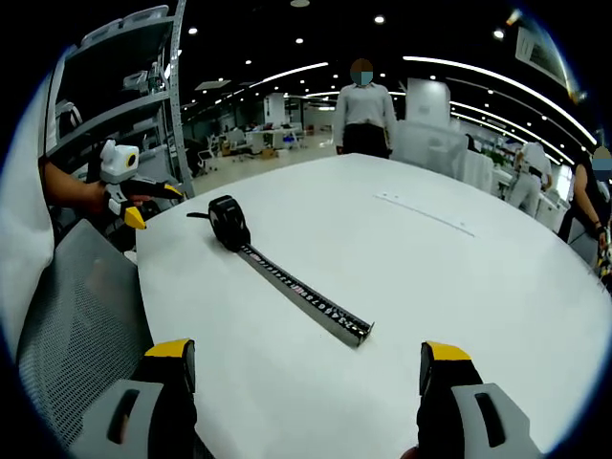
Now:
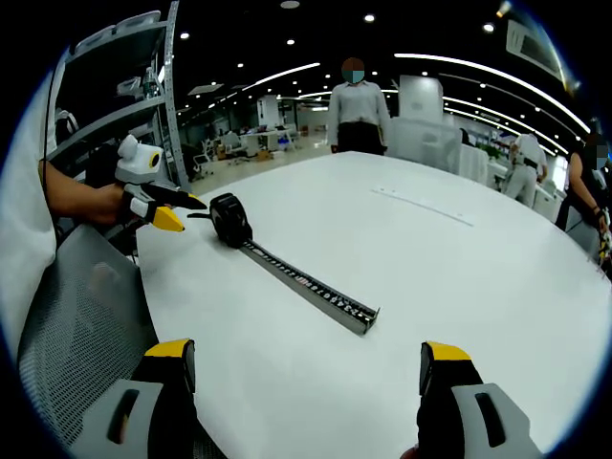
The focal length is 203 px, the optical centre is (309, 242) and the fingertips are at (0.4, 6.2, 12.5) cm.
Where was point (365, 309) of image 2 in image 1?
[359, 322]
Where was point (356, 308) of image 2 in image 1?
[350, 321]
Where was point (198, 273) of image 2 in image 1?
[195, 274]
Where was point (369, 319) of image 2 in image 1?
[363, 333]
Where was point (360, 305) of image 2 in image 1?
[355, 318]
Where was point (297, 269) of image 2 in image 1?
[293, 277]
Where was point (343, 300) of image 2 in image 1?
[338, 312]
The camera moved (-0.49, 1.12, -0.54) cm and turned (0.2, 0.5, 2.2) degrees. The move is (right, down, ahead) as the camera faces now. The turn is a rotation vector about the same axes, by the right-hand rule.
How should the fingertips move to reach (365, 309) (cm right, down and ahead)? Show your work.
Match in image 1: (359, 322)
Lens distortion: too large to triangulate
Depth: about 20.6 cm
Right of the camera: about 6.1 cm
Down from the camera: about 7.3 cm
Offset = (right, down, depth) - fingertips = (6.1, 7.3, 20.6) - (0.4, 6.2, 12.5) = (5.7, 1.1, 8.1) cm
Would the fingertips close on that exact spot? no
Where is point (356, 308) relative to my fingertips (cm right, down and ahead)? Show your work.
Match in image 1: (350, 321)
Lens distortion: too large to triangulate
Depth: about 21.0 cm
Right of the camera: about 5.2 cm
Down from the camera: about 7.2 cm
Offset = (right, down, depth) - fingertips = (5.2, 7.2, 21.0) - (0.4, 6.2, 12.5) = (4.8, 1.0, 8.5) cm
Would the fingertips close on that exact spot? no
